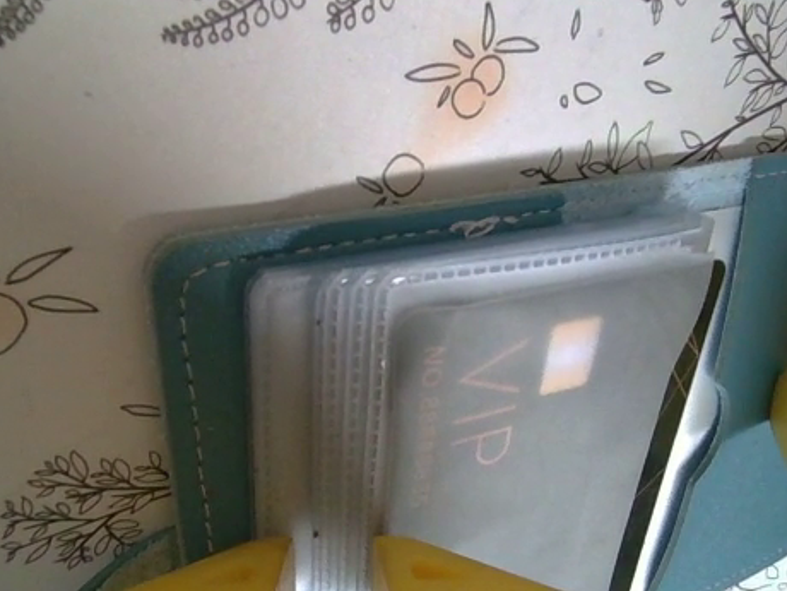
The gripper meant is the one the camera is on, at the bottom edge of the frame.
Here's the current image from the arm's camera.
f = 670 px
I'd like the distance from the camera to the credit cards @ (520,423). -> 99 mm.
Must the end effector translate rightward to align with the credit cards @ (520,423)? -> Yes.
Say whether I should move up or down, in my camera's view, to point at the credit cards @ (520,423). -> Up.
